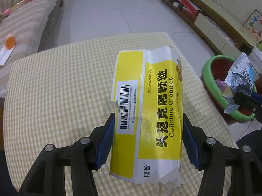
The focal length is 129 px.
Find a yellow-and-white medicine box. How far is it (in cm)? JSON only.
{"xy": [148, 111], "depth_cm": 9.5}
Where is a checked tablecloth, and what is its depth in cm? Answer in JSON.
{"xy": [64, 90], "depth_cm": 23.7}
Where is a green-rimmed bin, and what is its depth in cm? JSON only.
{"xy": [211, 64], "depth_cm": 36.6}
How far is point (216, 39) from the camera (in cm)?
114.9
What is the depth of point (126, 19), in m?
1.25
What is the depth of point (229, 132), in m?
0.27
